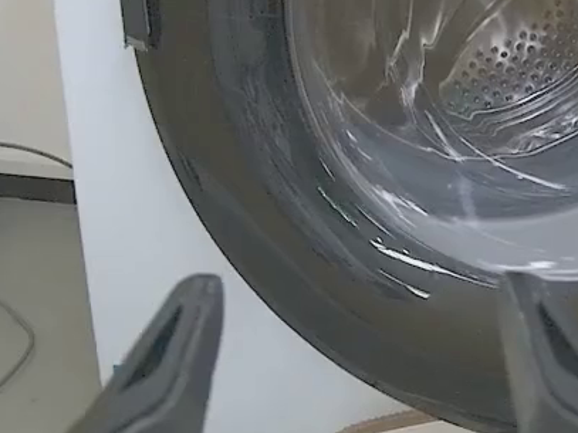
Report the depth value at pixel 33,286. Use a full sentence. The distance between the lens and pixel 33,286 is 0.968m.
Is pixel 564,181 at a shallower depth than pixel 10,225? Yes
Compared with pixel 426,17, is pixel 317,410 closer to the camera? No
